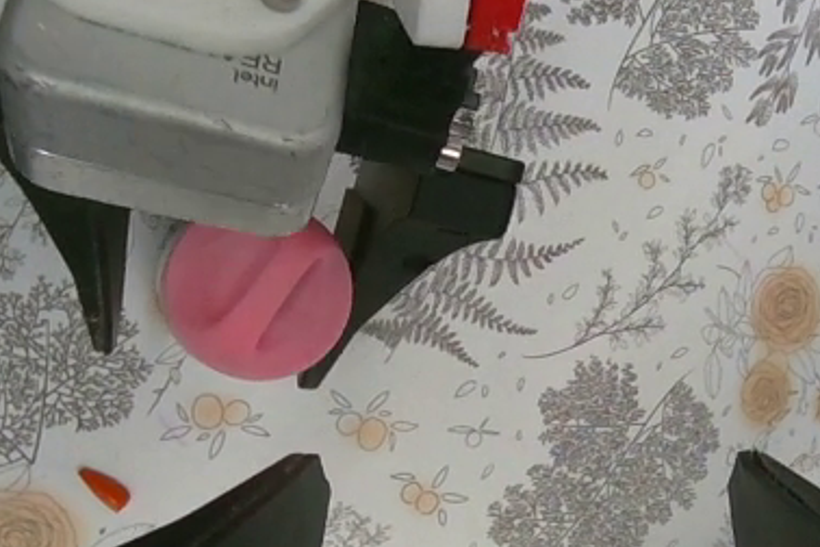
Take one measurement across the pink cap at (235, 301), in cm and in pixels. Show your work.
Real size ≈ 4.2 cm
Opposite edges: (161, 303), (350, 299)
Size in pixels = √((350 − 161)² + (303 − 299)²) = 189 px
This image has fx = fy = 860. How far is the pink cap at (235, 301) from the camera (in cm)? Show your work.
Distance from the camera = focal length × real size / size in pixels = 860 × 4.2 / 189 = 19.1 cm
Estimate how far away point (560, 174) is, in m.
0.349
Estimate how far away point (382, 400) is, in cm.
33.3
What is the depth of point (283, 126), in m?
0.109
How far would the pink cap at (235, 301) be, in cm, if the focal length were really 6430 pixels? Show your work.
Distance from the camera = focal length × real size / size in pixels = 6430 × 4.2 / 189 = 142.9 cm
